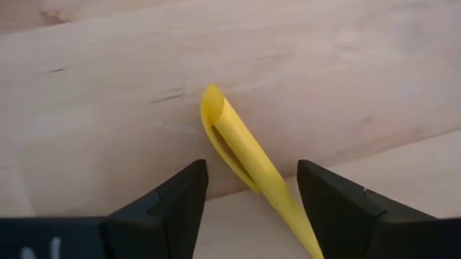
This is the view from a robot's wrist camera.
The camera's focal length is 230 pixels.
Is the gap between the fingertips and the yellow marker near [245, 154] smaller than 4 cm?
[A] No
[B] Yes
B
